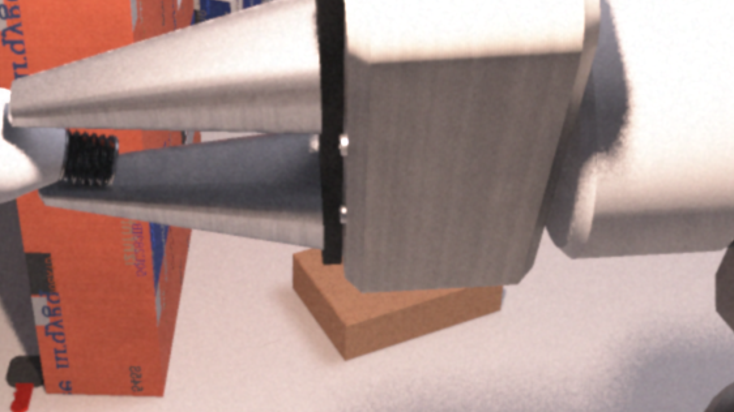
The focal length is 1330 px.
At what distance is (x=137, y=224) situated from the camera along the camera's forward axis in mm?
566

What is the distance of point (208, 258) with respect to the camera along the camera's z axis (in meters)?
0.711

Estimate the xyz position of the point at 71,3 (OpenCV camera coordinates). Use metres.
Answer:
(-0.113, -0.078, 0.502)

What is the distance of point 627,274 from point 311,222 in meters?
0.393

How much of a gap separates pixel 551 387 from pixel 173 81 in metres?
0.381

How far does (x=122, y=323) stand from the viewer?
0.599 m

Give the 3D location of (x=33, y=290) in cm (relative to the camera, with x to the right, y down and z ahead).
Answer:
(-14.8, 3.8, 58.7)

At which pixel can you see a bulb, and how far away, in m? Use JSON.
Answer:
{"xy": [12, 153], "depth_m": 0.320}

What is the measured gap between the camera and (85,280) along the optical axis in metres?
0.584

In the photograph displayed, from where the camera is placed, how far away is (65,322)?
0.599 metres

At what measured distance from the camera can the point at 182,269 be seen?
688 mm

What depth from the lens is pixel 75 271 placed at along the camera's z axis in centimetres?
58.1

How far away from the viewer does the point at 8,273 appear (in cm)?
69.7

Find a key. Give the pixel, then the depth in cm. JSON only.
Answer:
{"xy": [24, 380], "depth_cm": 62.8}
